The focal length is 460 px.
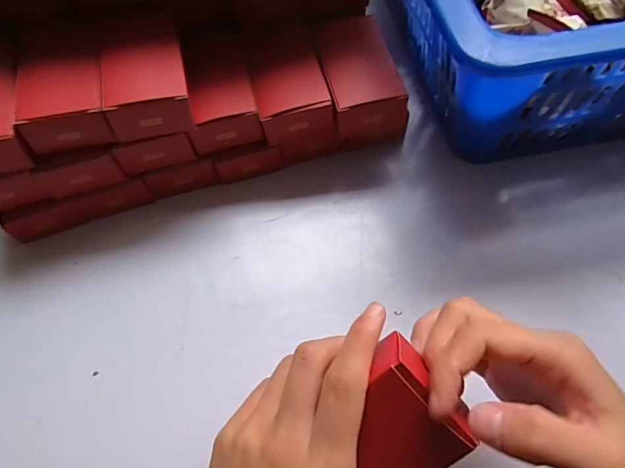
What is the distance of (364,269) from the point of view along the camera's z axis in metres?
0.32

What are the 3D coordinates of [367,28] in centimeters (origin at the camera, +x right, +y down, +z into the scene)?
(4.3, -16.0, 35.5)

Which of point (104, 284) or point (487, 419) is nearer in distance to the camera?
point (487, 419)

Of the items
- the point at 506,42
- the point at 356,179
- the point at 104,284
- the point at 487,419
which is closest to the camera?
the point at 487,419

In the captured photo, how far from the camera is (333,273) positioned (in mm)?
324

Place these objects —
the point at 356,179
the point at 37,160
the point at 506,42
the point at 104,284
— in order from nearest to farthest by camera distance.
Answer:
the point at 506,42, the point at 37,160, the point at 104,284, the point at 356,179

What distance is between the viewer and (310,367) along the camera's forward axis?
8.00 inches

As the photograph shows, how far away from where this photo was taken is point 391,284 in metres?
0.32

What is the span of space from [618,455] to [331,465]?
103mm

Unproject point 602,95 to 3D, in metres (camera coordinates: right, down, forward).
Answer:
(0.186, -0.089, 0.294)

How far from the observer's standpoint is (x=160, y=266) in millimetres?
333

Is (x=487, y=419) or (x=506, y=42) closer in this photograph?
(x=487, y=419)

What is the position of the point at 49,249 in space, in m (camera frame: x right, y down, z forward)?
(-0.197, 0.012, 0.343)

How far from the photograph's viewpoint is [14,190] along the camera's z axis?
302 millimetres

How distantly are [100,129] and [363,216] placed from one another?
0.19m

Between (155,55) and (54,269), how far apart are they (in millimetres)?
170

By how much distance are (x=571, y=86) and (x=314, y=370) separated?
233 millimetres

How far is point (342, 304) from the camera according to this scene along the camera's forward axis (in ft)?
1.03

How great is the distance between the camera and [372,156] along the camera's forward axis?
37.7 centimetres

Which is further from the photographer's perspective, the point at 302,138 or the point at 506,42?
the point at 302,138

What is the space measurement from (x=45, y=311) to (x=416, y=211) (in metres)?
0.27

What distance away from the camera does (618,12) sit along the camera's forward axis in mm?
365

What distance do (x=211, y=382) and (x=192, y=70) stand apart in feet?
0.71
